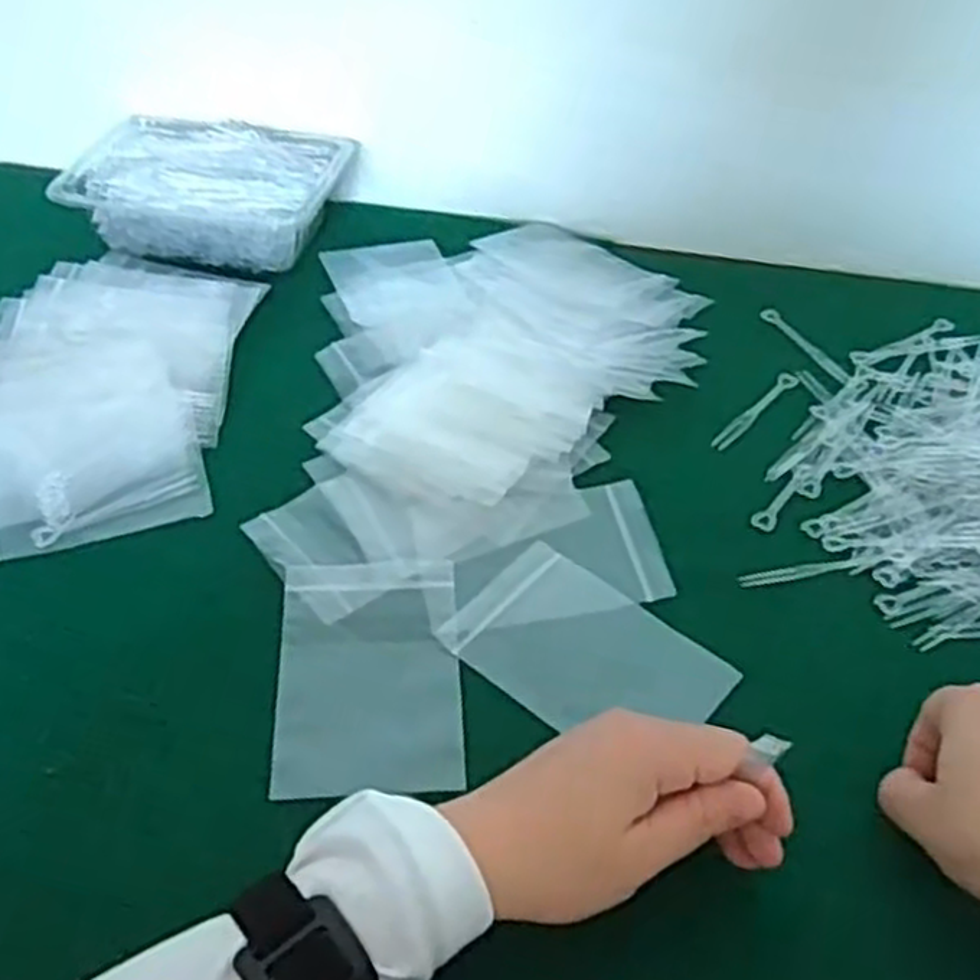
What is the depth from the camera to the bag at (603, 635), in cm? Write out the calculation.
Edge pixels: (491, 580), (703, 722)
Physical span parallel to the image plane ≈ 12.0 cm
Span in the image = √((703 - 491)² + (722 - 580)²) = 255 px
Focal length ≈ 1040 px
Depth = focal length · physical span / span in the image = 1040 · 12.0 / 255 = 48.9 cm
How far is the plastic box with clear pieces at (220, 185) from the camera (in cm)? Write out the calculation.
Edge pixels: (59, 174), (322, 213)
Physical span parallel to the image plane ≈ 18.6 cm
Span in the image = √((322 - 59)² + (213 - 174)²) = 266 px
Depth = focal length · physical span / span in the image = 1040 · 18.6 / 266 = 72.7 cm
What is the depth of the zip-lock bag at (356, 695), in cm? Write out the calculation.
Edge pixels: (367, 563), (367, 789)
Physical span parallel to the image plane ≈ 10.4 cm
Span in the image = 789 - 563 = 226 px
Depth = focal length · physical span / span in the image = 1040 · 10.4 / 226 = 47.9 cm
